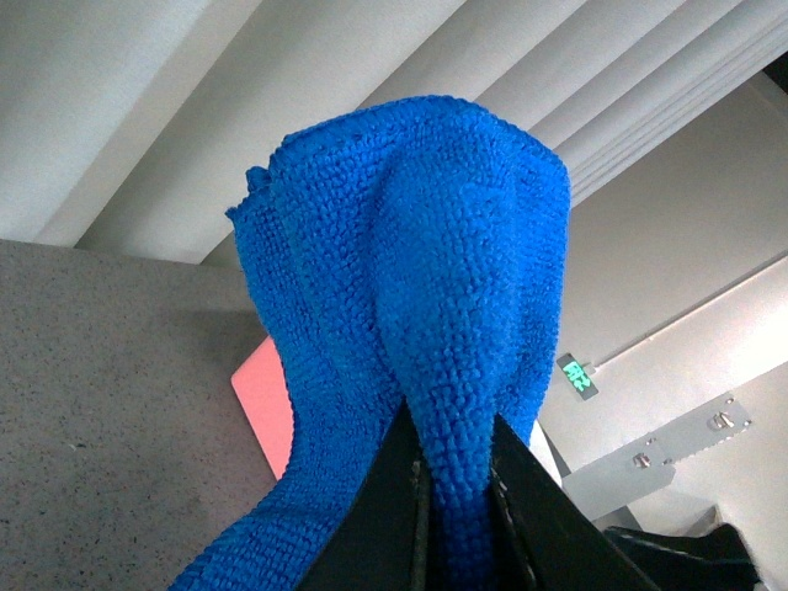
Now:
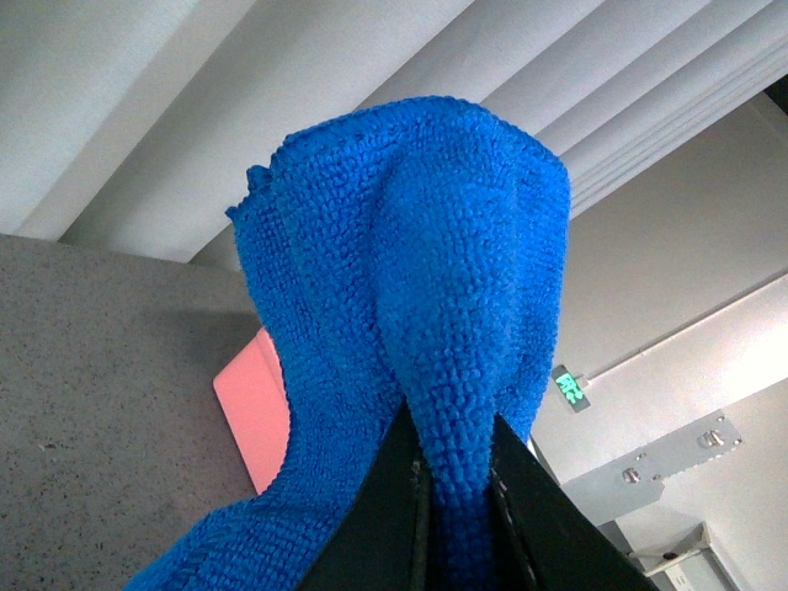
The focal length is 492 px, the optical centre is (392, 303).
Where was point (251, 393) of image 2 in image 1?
[269, 388]
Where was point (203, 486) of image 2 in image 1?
[227, 481]
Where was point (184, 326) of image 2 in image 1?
[199, 326]
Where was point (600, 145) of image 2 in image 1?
[600, 131]
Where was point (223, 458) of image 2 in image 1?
[244, 453]
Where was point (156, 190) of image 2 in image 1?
[168, 193]
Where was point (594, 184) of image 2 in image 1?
[594, 171]
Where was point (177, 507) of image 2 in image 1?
[204, 501]
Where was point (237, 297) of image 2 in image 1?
[248, 296]
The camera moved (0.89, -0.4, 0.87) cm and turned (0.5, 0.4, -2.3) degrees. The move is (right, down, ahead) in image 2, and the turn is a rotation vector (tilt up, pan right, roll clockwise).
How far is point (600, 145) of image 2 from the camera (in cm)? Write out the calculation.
Same point in image 1: (600, 131)
Lens distortion: small
With the camera's turn undone = (600, 131) rotated by (-0.5, -0.4, 2.3) degrees = (602, 145)
Parallax in x = 602 - 600 = 2 px, too small to triangulate
Estimated depth: about 81.6 cm
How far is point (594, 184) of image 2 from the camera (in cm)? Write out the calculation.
Same point in image 1: (594, 171)
Lens distortion: small
With the camera's turn undone = (594, 171) rotated by (-0.5, -0.4, 2.3) degrees = (595, 184)
Parallax in x = 595 - 594 = 1 px, too small to triangulate
Estimated depth: about 90.4 cm
